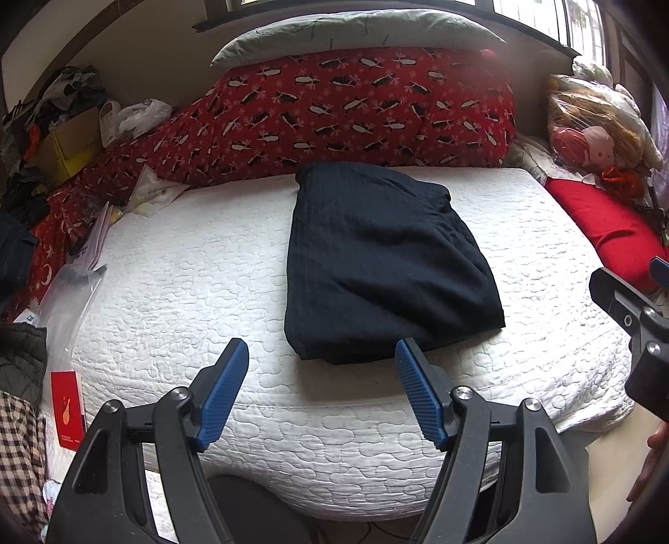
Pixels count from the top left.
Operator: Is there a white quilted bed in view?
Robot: yep
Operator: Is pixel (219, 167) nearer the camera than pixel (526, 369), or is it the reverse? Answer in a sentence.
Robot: The nearer one is pixel (526, 369).
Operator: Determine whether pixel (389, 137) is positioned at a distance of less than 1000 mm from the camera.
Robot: yep
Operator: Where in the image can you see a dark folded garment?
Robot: (384, 259)
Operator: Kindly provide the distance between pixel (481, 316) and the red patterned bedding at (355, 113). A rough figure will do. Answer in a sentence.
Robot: The distance is about 508 mm.
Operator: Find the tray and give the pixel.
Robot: I can't find the tray in this picture.
